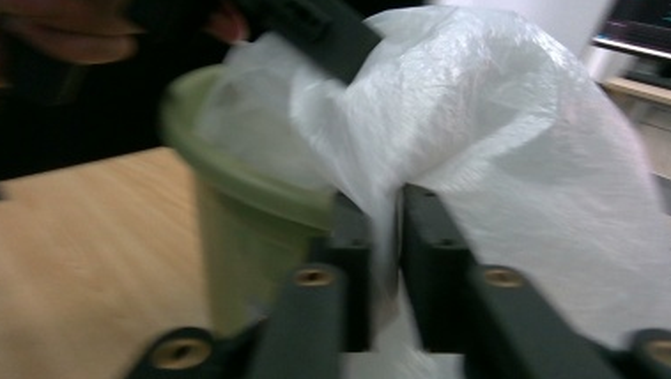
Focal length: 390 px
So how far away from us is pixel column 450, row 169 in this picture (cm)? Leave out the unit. 11.5
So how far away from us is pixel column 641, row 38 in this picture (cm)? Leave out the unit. 142.8
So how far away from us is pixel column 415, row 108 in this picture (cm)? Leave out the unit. 10.7
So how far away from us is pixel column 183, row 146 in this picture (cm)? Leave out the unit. 15.8
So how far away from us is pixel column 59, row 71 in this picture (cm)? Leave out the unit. 15.8
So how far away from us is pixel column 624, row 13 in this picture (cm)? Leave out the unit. 143.0
